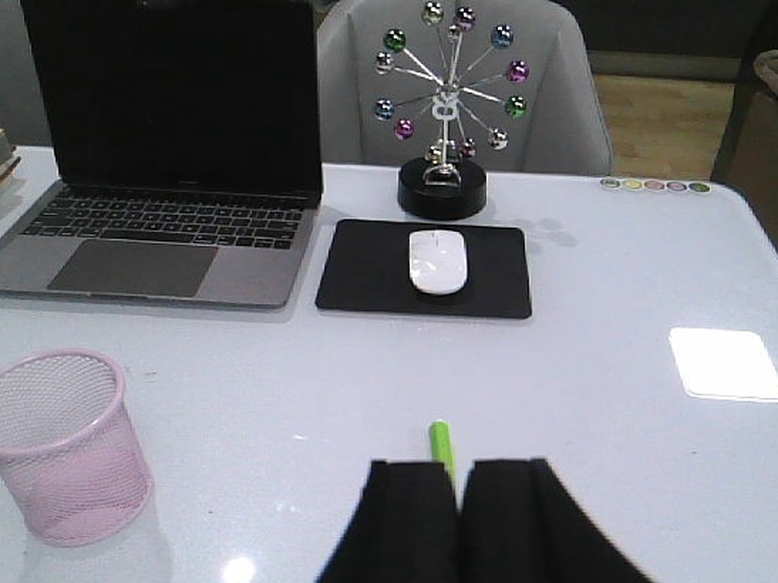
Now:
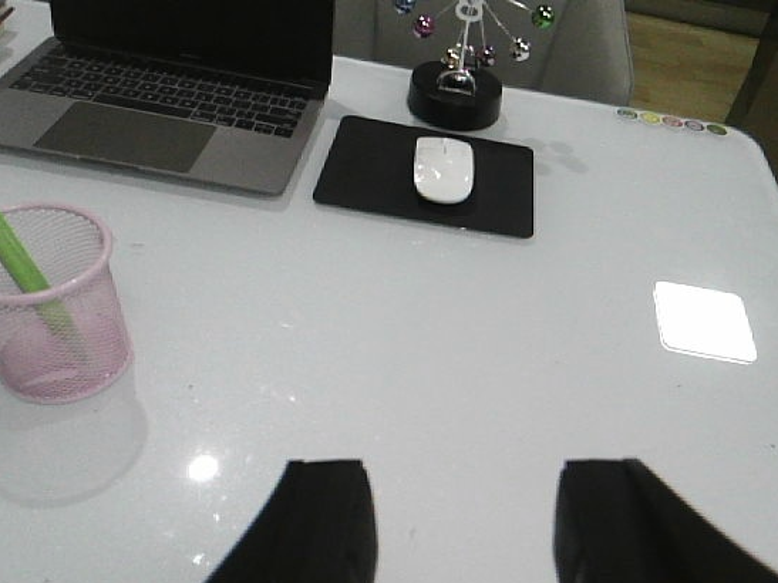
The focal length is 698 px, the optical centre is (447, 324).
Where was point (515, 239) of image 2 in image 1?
[515, 321]
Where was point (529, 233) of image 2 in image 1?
[528, 313]
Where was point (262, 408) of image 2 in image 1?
[283, 525]
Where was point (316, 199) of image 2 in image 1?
[318, 306]
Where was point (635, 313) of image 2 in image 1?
[641, 381]
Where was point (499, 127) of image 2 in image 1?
[488, 212]
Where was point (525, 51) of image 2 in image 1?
[503, 140]
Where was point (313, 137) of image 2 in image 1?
[311, 245]
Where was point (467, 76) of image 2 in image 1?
[451, 169]
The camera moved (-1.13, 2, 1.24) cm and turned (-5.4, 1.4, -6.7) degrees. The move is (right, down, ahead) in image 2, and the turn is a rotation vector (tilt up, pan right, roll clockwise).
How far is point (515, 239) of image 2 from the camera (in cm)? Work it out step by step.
Same point in image 1: (515, 321)
Lens distortion: small
With the camera's turn undone = (515, 321) rotated by (5.4, -1.4, 6.7) degrees = (502, 262)
Parallax in y = 262 - 239 = 23 px
Pixels from centre = 262 - 324 = -62 px
Depth = (focal length * move down - pixels from centre * move ahead) / parallax = (698 * 2 - (-62) * 1.24) / 23 = (1396 - (-76.88)) / 23 = 1472.88 / 23 = 64.0 cm
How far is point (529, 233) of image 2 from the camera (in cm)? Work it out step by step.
Same point in image 1: (528, 313)
Lens distortion: small
With the camera's turn undone = (528, 313) rotated by (5.4, -1.4, 6.7) degrees = (516, 256)
Parallax in y = 256 - 233 = 23 px
Pixels from centre = 256 - 324 = -68 px
Depth = (focal length * move down - pixels from centre * move ahead) / parallax = (698 * 2 - (-68) * 1.24) / 23 = (1396 - (-84.32)) / 23 = 1480.32 / 23 = 64.4 cm
